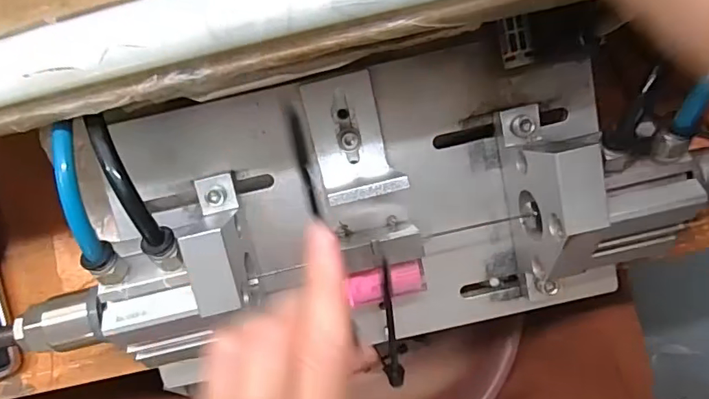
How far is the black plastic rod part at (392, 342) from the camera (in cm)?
27.9
